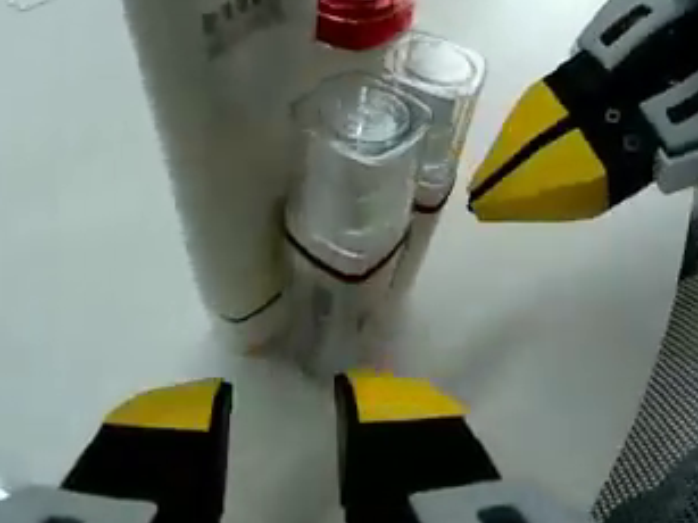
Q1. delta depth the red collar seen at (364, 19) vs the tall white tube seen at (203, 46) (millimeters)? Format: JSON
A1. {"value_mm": 38}

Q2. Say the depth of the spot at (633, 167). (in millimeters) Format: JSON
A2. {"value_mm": 130}

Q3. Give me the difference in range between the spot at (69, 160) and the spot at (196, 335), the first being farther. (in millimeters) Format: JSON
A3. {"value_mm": 46}

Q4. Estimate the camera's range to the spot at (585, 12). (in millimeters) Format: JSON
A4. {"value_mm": 475}

